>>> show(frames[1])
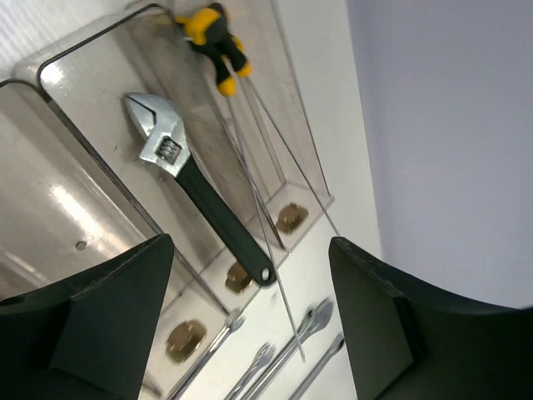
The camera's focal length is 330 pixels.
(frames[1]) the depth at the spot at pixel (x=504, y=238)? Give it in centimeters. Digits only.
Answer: 46.9
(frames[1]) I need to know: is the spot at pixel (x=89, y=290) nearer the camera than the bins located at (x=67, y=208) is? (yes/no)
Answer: Yes
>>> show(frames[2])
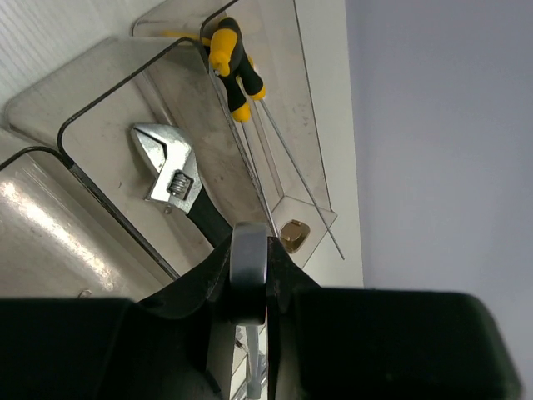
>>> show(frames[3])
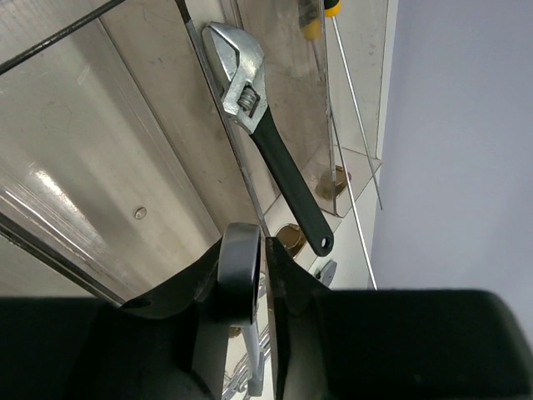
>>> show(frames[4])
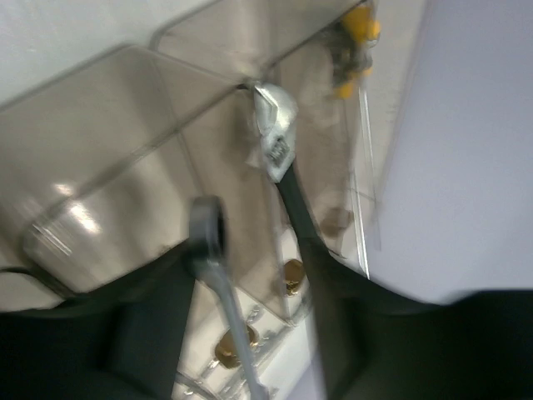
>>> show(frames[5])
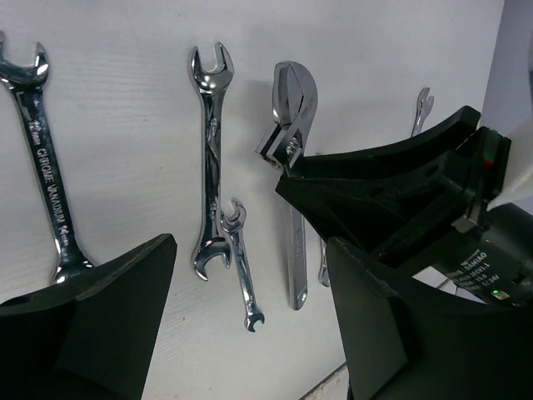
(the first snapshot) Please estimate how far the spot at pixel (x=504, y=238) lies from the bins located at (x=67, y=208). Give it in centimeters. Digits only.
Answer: 54.9
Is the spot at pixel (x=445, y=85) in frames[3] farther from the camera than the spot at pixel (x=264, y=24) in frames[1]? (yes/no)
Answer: Yes
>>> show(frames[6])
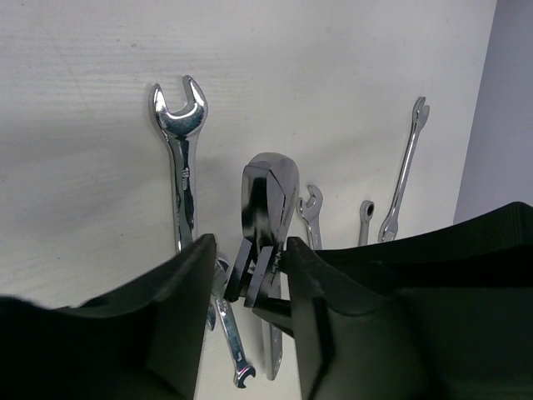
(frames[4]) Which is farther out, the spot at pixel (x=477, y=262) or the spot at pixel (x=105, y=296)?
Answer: spot at pixel (x=477, y=262)
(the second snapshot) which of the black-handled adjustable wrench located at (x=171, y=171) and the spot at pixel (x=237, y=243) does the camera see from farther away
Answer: black-handled adjustable wrench located at (x=171, y=171)
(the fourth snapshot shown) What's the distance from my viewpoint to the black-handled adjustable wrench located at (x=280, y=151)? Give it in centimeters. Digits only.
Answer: 20.5
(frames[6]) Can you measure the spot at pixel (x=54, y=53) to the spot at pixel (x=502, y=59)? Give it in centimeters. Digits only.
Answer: 65.0
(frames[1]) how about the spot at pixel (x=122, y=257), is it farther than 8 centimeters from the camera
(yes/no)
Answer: Yes
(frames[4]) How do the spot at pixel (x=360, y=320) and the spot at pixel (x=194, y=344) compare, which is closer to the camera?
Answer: spot at pixel (x=360, y=320)
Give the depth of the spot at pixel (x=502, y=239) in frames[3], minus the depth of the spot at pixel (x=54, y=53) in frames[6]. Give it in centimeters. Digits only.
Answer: 41.8
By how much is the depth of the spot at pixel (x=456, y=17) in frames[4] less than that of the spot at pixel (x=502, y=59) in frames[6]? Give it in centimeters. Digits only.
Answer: 18.1
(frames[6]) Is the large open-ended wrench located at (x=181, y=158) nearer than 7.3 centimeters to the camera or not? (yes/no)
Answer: No
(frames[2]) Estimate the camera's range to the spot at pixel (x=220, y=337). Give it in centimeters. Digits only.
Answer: 9.3
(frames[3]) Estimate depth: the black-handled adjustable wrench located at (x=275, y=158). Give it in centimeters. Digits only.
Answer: 21.7
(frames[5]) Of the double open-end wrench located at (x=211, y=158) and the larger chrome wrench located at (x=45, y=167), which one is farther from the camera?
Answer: double open-end wrench
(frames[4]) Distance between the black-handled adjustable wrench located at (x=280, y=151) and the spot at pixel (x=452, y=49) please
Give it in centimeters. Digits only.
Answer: 30.5
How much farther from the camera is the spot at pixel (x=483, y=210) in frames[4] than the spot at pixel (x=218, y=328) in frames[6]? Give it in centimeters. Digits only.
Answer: 24.3
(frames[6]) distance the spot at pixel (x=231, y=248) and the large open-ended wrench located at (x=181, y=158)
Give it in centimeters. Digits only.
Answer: 7.7
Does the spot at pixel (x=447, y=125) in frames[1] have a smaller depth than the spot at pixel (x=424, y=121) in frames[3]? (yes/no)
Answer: Yes
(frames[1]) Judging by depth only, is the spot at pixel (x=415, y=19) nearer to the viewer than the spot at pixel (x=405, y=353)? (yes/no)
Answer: No
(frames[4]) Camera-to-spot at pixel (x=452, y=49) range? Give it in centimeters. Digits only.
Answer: 37.3
